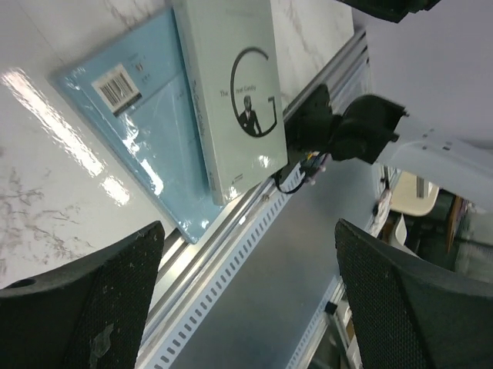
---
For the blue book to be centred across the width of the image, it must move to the right.
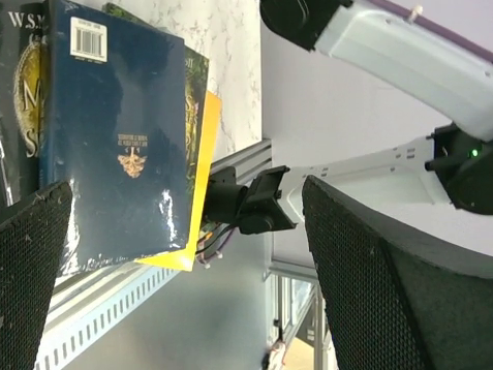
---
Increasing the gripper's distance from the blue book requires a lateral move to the right.
